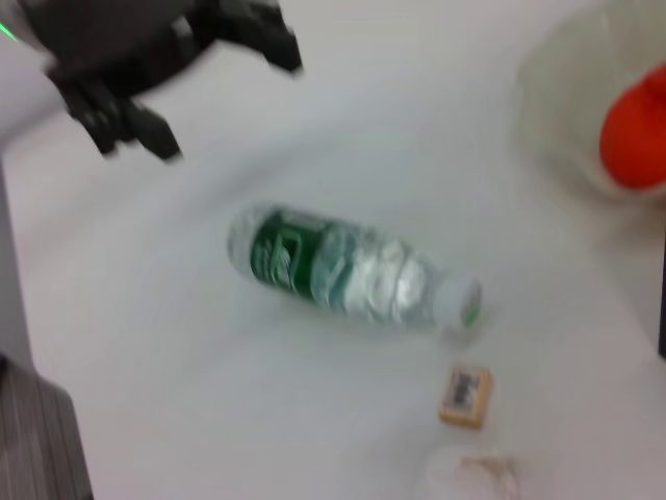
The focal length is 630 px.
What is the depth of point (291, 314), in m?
0.44
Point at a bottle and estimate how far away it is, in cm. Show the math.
Location: (343, 270)
Opposite edges: (342, 313), (367, 226)
Apparent size = √((367 − 342)² + (313 − 226)²) = 91 px
Physical size ≈ 5.7 cm
Distance = focal length × physical size / apparent size = 630 × 5.7 / 91 = 39.5 cm
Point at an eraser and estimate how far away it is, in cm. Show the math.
Location: (464, 397)
Opposite edges: (458, 425), (474, 366)
Apparent size = √((474 − 458)² + (425 − 366)²) = 61 px
Physical size ≈ 3.4 cm
Distance = focal length × physical size / apparent size = 630 × 3.4 / 61 = 35.1 cm
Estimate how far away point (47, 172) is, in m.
0.69
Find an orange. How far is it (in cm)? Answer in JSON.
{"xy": [635, 125], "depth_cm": 38.0}
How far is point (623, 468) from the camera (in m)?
0.31
